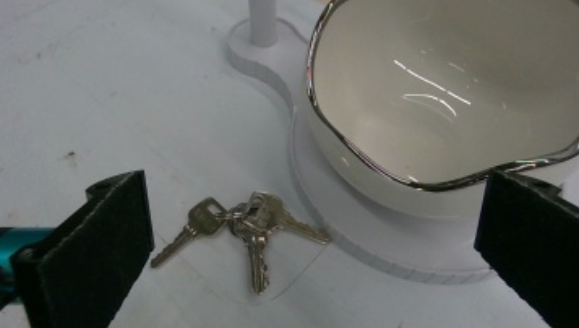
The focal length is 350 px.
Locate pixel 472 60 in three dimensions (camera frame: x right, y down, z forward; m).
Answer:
(0.104, -0.059, 0.205)

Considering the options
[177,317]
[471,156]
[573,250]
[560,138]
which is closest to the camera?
[573,250]

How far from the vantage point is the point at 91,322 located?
0.209 ft

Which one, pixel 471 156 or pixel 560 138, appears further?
pixel 471 156

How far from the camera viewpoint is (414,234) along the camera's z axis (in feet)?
0.615

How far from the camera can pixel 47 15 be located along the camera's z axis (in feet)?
1.019

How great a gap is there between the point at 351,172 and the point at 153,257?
0.120 m

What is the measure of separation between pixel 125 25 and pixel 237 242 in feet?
0.742

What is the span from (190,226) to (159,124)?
83 millimetres

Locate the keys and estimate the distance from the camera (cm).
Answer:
[245, 223], 20.1 cm

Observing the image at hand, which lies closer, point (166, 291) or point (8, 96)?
point (166, 291)

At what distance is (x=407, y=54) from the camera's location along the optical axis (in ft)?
0.715

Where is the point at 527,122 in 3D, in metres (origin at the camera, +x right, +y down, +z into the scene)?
(0.118, -0.021, 0.179)

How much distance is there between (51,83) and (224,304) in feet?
0.714

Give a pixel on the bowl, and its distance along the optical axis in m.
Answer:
(451, 80), 0.218 m

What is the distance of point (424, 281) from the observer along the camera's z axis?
0.632ft

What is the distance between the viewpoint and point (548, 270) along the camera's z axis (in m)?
0.075

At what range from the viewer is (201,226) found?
8.01 inches

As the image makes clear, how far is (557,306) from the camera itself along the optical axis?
0.074 meters
